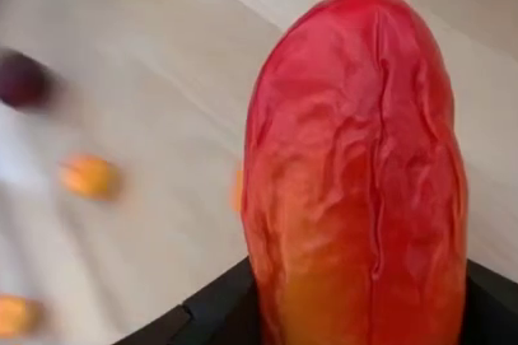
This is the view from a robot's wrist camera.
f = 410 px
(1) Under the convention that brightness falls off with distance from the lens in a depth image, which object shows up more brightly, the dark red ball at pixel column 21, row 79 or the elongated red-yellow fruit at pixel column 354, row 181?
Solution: The elongated red-yellow fruit
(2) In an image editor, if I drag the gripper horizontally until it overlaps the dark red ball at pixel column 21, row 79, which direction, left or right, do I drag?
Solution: Left
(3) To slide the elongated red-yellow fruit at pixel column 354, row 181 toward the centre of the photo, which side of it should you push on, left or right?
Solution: Right
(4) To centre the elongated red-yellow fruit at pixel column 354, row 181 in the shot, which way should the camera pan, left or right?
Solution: Right
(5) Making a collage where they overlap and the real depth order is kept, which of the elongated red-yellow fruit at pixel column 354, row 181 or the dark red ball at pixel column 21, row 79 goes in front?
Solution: The elongated red-yellow fruit
